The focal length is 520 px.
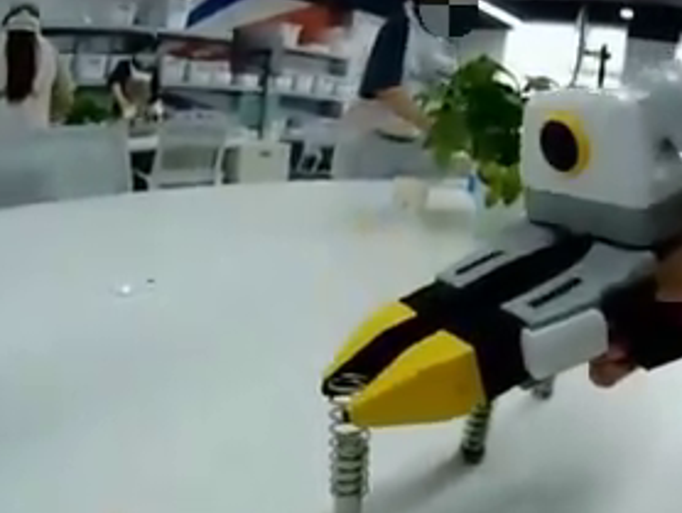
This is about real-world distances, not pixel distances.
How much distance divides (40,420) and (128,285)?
10.13 inches

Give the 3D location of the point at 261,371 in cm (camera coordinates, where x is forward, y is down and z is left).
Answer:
(35.9, 8.0, 5.8)

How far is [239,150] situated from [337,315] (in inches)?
112.82

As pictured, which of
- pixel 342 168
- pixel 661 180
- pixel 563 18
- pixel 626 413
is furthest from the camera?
pixel 563 18

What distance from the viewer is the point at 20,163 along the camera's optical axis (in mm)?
953

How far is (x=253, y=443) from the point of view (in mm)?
277

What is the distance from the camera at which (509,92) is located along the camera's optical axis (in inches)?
34.21

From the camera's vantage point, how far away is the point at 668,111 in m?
0.171

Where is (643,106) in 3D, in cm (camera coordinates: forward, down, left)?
(17.3, -6.2, -11.5)

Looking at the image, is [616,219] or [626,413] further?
[626,413]

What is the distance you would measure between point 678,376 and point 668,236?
274 mm

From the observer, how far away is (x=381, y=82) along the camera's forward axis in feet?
5.067

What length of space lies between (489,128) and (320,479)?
768 mm

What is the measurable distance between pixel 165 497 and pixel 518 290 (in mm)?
195

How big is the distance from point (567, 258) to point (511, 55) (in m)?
5.929

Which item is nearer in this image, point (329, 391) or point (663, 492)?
point (329, 391)

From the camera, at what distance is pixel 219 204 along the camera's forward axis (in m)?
1.005

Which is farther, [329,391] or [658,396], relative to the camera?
[658,396]

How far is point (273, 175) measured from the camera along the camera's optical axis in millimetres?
3447

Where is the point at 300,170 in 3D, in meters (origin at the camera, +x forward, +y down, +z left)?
(4.794, -0.795, 0.390)

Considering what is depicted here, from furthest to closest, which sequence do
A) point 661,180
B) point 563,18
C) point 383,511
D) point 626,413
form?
point 563,18
point 626,413
point 383,511
point 661,180

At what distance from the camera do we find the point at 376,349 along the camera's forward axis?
0.200 metres

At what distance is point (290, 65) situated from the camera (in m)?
5.341
